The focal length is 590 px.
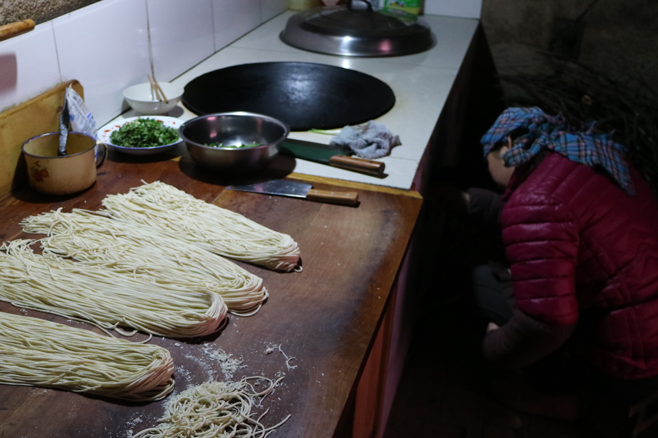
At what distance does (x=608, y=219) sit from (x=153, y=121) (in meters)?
1.36

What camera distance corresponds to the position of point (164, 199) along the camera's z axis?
1444 millimetres

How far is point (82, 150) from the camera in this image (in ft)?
5.04

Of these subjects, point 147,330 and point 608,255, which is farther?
point 608,255

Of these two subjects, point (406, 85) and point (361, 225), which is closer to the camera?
point (361, 225)

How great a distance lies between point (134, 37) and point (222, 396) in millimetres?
1424

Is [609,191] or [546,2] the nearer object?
[609,191]

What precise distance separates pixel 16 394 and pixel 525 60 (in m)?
3.00

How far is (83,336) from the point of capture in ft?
3.32

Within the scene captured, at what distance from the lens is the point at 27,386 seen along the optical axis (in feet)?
3.06

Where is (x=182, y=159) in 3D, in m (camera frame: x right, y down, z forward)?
(-0.42, -0.17, 1.70)

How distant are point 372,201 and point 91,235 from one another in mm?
675

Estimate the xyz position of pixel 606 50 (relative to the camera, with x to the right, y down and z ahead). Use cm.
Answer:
(141, -86, 302)

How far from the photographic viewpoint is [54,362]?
949 millimetres

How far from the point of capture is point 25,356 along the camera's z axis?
961mm

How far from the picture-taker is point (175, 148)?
69.3 inches

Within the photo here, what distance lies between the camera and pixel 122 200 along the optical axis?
1430 millimetres

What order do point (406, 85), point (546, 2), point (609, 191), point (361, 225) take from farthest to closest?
point (546, 2), point (406, 85), point (609, 191), point (361, 225)

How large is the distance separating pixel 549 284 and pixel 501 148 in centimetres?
49

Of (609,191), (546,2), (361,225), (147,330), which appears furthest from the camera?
(546,2)

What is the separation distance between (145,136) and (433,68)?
134cm

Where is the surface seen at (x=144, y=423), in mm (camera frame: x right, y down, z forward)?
(-277, 307, 880)

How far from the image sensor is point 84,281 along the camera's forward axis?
3.75 ft
